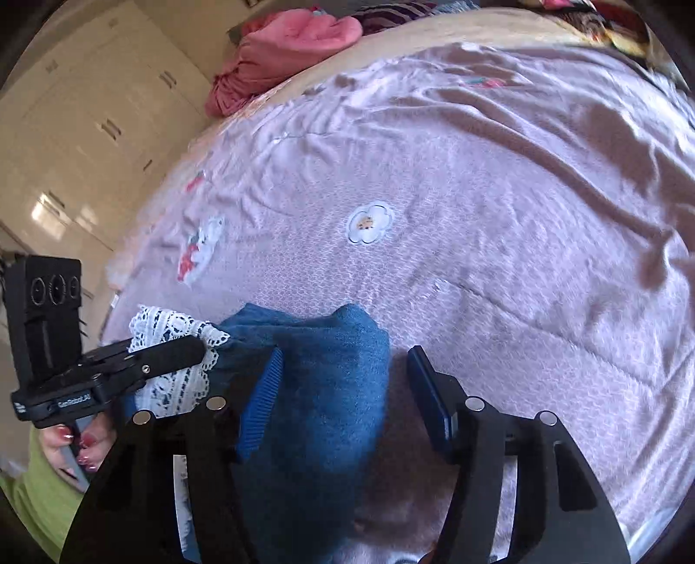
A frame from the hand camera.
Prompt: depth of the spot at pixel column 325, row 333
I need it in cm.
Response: Around 10.5cm.

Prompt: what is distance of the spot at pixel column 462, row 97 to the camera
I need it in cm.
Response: Around 19.4cm.

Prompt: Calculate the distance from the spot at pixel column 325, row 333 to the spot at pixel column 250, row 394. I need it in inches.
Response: Around 1.5in.

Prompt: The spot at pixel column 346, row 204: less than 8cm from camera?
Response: Nope.

